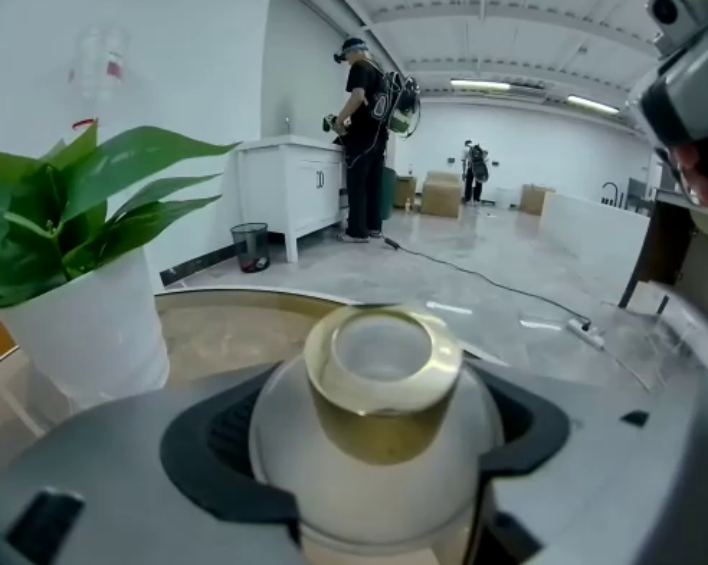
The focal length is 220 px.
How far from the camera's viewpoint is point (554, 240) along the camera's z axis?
208.3cm

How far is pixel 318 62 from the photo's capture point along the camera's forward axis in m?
1.769

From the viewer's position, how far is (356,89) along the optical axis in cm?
122.4

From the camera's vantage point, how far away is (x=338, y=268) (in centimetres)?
145.2

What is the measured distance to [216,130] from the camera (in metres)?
1.138

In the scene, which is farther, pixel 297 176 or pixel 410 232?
pixel 410 232

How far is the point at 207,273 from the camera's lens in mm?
1354

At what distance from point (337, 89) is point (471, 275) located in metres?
2.829

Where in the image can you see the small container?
(383, 447)

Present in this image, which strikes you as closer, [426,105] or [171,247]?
[171,247]

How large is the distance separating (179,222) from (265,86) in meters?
1.361

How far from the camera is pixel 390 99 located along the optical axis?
129.0 cm

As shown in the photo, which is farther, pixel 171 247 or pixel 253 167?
pixel 253 167

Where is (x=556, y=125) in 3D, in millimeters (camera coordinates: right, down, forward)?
(4844, -3682, 3120)

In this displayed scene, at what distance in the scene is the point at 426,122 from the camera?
4453mm

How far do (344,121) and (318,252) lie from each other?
1111 millimetres

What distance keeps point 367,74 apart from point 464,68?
3521 millimetres

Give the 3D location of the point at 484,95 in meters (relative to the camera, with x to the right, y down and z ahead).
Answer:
(3.007, -4.351, 3.449)
